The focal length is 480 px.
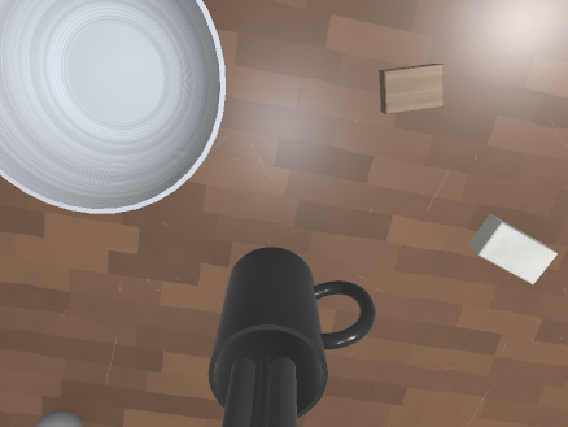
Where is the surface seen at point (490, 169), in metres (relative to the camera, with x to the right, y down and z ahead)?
(0.149, -0.031, 0.344)

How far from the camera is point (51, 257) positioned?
1.186ft

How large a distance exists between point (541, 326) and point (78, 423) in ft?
1.27

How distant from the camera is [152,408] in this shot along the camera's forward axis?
15.96 inches

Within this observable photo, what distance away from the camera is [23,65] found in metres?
0.30

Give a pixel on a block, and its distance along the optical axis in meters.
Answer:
(411, 88), 0.309 meters

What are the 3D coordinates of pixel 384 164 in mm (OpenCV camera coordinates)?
(72, -35, 342)

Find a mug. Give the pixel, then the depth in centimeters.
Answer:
(285, 305), 27.8 centimeters

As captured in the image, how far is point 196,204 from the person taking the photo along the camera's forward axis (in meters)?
0.35

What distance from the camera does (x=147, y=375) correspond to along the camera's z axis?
0.40 m

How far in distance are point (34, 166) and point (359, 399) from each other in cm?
30.9

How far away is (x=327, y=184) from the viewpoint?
0.35 metres

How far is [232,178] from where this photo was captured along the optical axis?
1.129ft

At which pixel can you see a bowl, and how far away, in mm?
[81, 64], 316 mm

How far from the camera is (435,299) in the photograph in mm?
376
